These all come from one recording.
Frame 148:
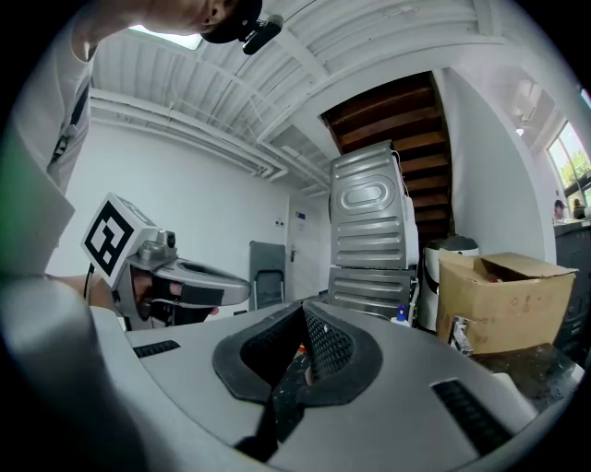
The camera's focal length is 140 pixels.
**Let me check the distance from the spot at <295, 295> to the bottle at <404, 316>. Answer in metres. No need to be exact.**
2.4 m

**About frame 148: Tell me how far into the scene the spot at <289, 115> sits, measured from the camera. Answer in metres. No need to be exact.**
1.1 m

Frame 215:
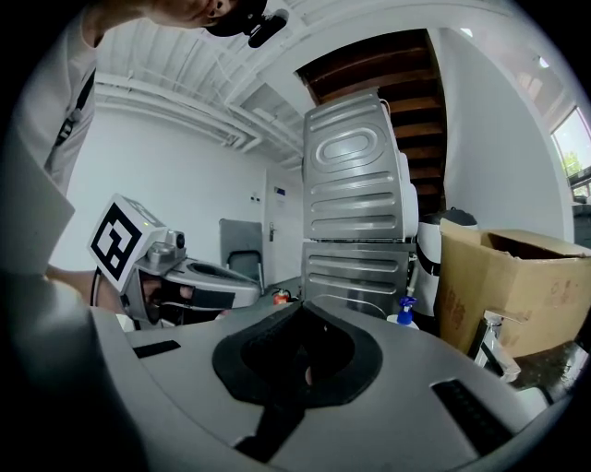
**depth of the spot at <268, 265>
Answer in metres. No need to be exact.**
2.3 m

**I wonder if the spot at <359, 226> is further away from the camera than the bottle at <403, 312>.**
Yes

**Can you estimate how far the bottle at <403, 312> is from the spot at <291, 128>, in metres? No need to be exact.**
2.4 m

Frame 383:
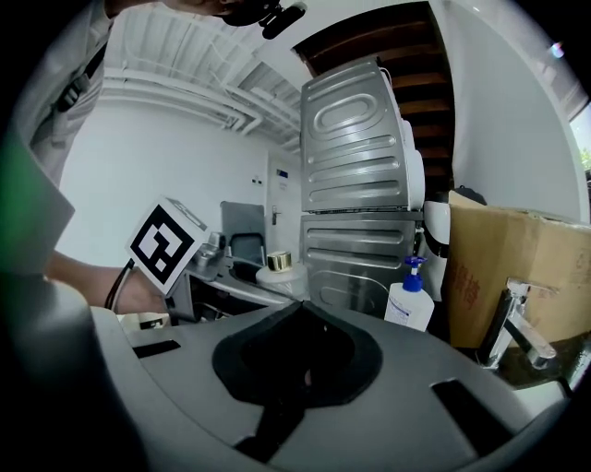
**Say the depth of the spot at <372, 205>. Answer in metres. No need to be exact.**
0.5 m

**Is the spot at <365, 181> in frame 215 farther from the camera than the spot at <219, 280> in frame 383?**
Yes

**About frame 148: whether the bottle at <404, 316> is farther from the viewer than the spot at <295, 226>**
No

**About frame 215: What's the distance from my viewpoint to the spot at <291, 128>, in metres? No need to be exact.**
1.8 m

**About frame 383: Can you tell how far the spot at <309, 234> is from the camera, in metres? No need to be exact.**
0.7 m

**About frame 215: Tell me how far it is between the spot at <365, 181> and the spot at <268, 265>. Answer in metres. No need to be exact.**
2.1 m

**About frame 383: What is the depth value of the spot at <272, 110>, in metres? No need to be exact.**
1.4 m

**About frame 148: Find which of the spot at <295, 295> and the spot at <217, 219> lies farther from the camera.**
The spot at <295, 295>

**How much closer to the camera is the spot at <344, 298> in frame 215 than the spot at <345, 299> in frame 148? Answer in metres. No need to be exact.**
0.2 m

